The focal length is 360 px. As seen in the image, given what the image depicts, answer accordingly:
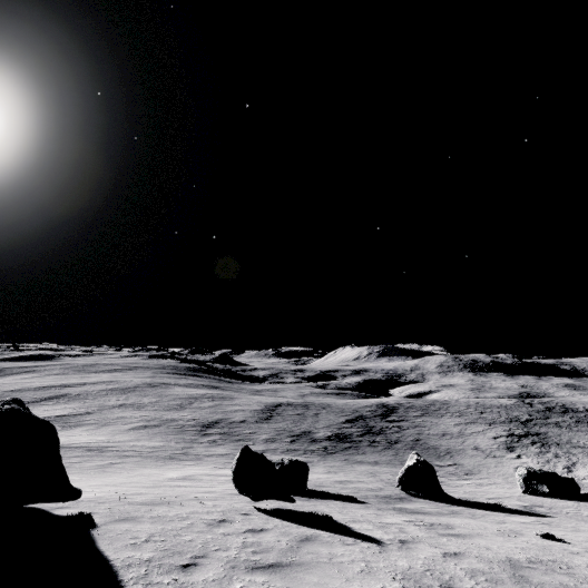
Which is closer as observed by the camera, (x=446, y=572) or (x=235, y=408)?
(x=446, y=572)

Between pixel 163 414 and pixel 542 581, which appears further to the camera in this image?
pixel 163 414

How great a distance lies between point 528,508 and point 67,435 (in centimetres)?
3936

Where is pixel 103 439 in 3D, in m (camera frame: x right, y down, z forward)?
(-17.61, 13.72, 32.28)

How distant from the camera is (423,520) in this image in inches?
442

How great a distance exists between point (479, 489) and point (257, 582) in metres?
24.7

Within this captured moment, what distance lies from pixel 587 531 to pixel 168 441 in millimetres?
31576

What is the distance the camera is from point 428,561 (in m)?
6.56

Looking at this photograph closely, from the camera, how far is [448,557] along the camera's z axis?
6.92 m

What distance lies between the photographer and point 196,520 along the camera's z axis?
26.1 feet

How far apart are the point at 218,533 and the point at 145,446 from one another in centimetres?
2662

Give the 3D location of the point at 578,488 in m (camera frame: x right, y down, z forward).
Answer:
(16.49, 11.46, 20.08)

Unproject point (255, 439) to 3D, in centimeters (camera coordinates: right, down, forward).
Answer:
(-416, 1608, 3779)

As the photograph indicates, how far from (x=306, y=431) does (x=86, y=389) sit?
57438mm

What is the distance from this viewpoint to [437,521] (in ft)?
36.9

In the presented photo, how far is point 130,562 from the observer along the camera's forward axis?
217 inches

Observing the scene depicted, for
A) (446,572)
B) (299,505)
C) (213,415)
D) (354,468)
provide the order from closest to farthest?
(446,572), (299,505), (354,468), (213,415)

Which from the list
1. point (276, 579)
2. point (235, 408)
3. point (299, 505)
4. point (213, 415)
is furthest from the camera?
point (235, 408)

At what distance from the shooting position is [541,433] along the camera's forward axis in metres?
44.9

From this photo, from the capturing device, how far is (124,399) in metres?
63.9

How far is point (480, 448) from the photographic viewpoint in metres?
38.7

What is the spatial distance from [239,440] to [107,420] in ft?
67.2

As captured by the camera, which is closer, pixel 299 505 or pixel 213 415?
pixel 299 505
